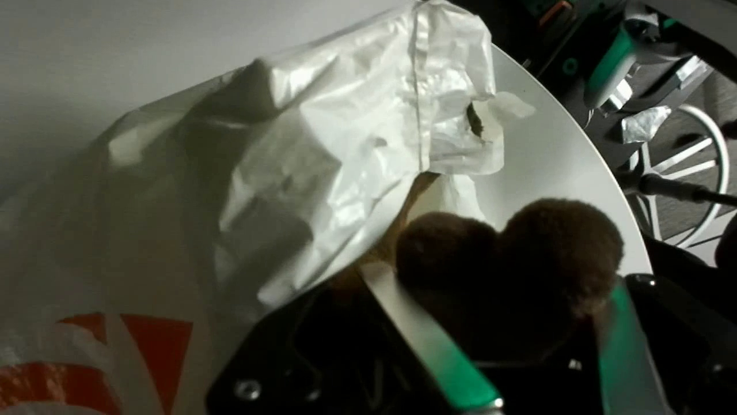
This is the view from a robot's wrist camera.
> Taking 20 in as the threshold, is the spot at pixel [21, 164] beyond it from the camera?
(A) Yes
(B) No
B
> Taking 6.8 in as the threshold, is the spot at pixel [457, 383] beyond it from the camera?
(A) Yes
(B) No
B
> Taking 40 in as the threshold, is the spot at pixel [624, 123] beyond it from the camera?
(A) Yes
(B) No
B
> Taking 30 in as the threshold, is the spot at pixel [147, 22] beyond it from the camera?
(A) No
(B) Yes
A
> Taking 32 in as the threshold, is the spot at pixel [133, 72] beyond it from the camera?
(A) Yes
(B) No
B
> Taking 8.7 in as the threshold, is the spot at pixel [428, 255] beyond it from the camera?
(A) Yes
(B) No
B
